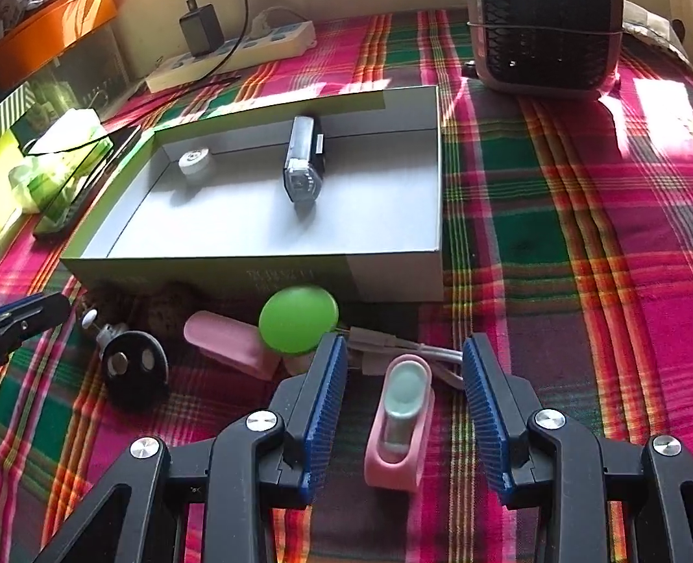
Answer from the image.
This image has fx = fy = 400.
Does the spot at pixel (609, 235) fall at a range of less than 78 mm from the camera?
no
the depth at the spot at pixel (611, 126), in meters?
The camera is 0.232 m from the spot at pixel (611, 126).
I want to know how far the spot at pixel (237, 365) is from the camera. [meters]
Approximately 0.172 m.
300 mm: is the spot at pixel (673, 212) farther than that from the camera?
no
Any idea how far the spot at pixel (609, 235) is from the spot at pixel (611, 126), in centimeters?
Somewhere around 12.1 cm.
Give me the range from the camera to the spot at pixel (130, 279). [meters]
It's roughly 0.216 m from the lens.
